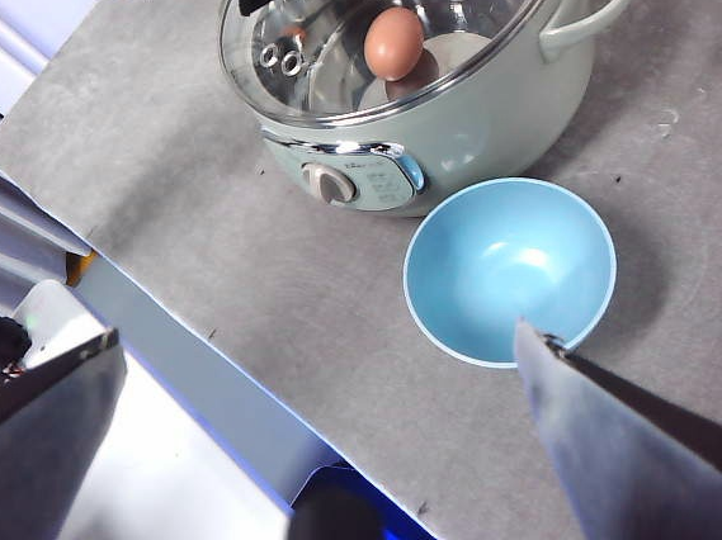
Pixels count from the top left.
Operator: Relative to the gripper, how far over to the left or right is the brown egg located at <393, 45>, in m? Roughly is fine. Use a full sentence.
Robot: Lining my fingers up with the brown egg located at <393, 45> takes a sideways move of 0.05 metres right.
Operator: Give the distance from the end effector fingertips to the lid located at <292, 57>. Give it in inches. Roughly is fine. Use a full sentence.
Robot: The lid located at <292, 57> sits 14 inches from the gripper's fingertips.
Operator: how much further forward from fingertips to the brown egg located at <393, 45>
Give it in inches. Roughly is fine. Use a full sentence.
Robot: The brown egg located at <393, 45> lies ahead of the gripper tips, along the gripper axis, by 13 inches.
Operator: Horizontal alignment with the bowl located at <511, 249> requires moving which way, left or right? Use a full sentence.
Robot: To reach the bowl located at <511, 249>, the hand has to go right.
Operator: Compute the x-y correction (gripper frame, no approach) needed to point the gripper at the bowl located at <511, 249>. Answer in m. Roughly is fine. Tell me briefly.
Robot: It's 0.13 metres right and 0.08 metres down.
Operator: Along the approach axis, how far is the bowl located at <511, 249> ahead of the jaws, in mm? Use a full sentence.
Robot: The approach-axis offset between the TCP and the bowl located at <511, 249> is 239 millimetres.
